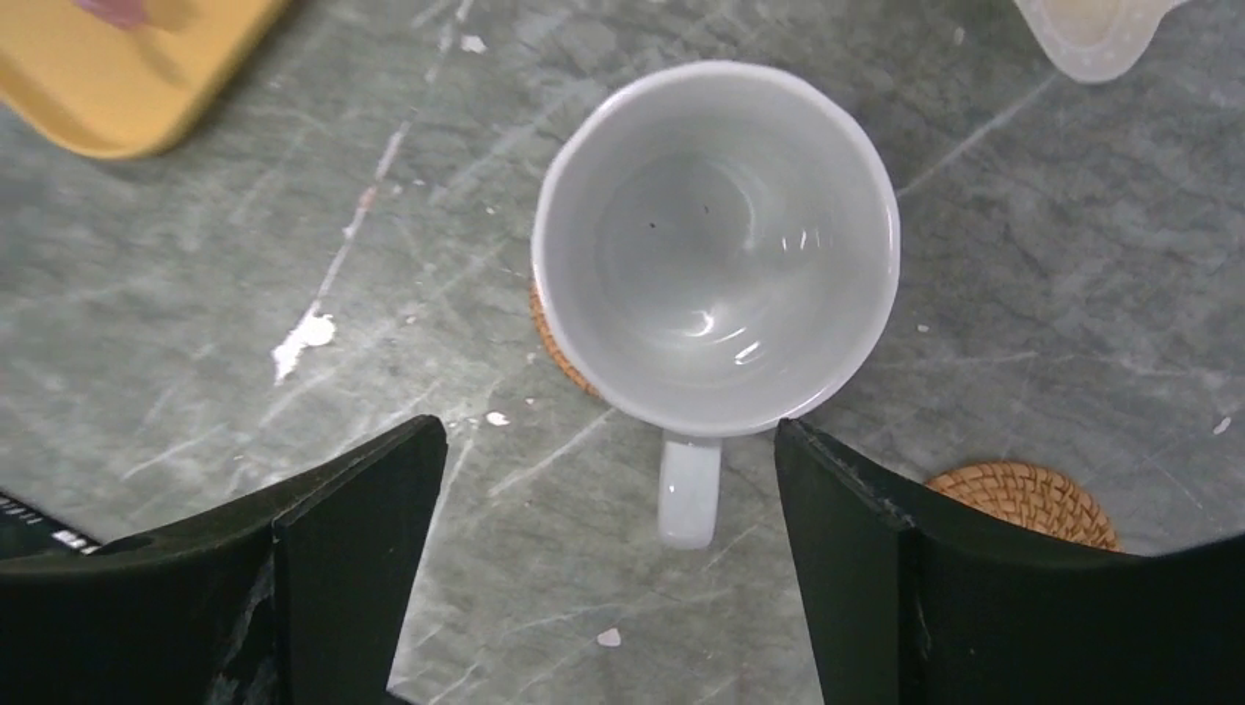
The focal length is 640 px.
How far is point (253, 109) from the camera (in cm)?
23.8
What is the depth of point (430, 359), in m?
0.25
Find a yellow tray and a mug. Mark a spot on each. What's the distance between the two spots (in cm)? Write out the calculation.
Yellow tray: at (110, 87), depth ≈ 23.5 cm
Mug: at (715, 235), depth ≈ 24.3 cm
Offset in the image plane ≈ 23.3 cm
Depth offset = 24.3 - 23.5 = 0.8 cm
Straight-line distance = √(offset in the image plane² + depth offset²) = √(23.3² + 0.8²) = 23.3 cm
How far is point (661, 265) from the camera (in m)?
0.25
